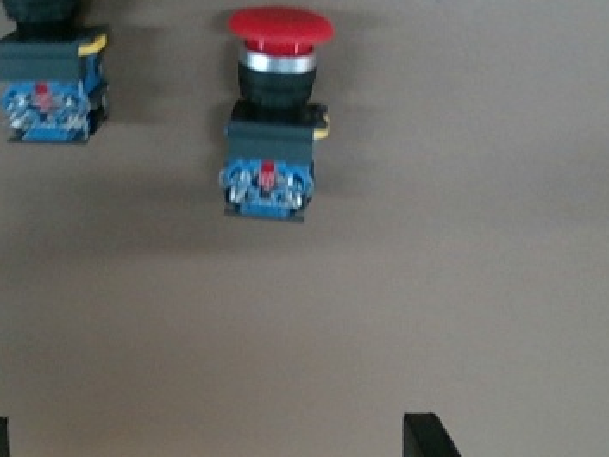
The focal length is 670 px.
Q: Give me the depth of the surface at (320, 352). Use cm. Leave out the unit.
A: 32.7
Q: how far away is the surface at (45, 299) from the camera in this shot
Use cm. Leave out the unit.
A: 31.6
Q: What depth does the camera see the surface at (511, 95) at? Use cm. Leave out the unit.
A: 27.0
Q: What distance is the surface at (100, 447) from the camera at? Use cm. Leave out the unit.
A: 35.7
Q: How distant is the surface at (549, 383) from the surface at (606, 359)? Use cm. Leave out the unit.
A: 2.8
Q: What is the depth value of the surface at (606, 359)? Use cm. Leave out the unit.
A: 32.6
